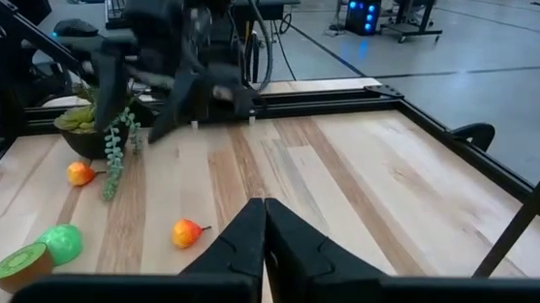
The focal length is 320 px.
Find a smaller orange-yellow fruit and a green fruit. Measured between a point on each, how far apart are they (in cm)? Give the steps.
Smaller orange-yellow fruit: at (81, 174), depth ≈ 43.0 cm
Green fruit: at (62, 237), depth ≈ 33.4 cm
Gap across the image ≈ 6.7 cm
Depth gap = 43.0 − 33.4 = 9.6 cm
Distance = √(gap across the image² + depth gap²) = √(6.7² + 9.6²) = 11.7 cm
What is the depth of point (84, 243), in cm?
35.5
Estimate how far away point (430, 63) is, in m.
3.72
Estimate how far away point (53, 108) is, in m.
0.60
